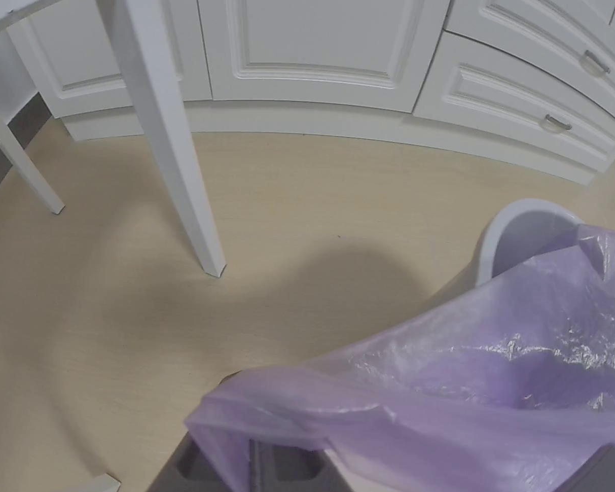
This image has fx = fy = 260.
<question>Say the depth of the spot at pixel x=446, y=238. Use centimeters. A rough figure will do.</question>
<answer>46</answer>
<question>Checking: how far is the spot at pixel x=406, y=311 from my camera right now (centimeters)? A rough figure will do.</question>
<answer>38</answer>
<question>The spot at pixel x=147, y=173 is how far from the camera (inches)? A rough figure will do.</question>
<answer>18</answer>
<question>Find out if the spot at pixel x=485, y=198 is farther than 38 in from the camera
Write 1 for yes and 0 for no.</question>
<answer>0</answer>
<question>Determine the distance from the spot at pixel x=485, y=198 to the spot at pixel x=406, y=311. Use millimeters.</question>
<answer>353</answer>
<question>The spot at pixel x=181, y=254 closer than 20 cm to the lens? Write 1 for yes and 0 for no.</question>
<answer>0</answer>
